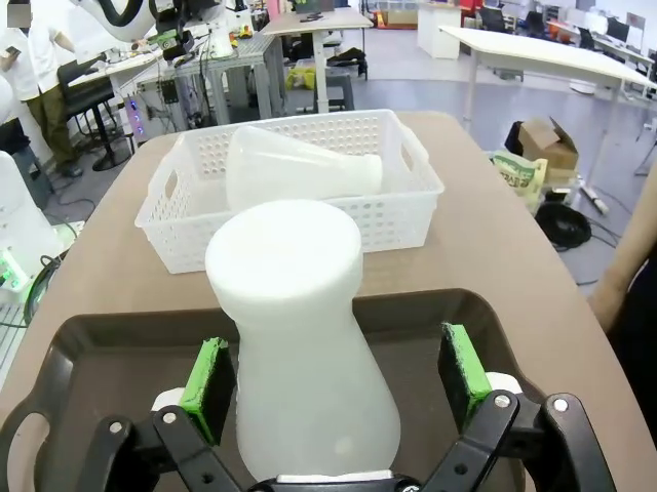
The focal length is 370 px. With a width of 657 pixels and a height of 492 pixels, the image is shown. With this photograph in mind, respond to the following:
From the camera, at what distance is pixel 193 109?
2035 millimetres

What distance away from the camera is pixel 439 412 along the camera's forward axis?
236 mm

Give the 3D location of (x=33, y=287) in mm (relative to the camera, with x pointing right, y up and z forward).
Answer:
(-537, -58, 519)

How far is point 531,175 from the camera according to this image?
153.4 cm

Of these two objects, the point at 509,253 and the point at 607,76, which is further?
the point at 607,76

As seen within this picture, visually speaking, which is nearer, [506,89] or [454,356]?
[454,356]

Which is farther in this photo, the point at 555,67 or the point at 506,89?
the point at 506,89

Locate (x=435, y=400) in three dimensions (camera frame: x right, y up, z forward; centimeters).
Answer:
(7.5, -10.3, 24.3)

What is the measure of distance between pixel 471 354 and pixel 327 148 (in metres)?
0.415

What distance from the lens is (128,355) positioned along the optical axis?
28.3 cm

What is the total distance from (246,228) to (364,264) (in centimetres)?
24.1

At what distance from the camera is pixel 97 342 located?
28.7cm

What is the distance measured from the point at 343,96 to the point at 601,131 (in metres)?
2.467

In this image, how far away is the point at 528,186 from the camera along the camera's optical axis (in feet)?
5.154

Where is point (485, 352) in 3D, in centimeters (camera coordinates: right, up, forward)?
(11.8, -7.3, 26.0)

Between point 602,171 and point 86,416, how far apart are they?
3.004 meters

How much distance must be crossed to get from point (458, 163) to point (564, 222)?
1.563 meters

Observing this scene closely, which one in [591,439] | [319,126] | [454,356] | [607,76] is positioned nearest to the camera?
[591,439]

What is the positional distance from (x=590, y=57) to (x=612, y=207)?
932 millimetres

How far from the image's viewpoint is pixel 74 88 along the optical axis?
5.981 ft

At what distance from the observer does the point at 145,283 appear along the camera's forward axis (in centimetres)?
35.2

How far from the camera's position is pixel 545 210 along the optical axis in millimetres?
1732

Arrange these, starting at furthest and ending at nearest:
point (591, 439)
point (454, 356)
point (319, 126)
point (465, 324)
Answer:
point (319, 126) > point (465, 324) > point (454, 356) > point (591, 439)
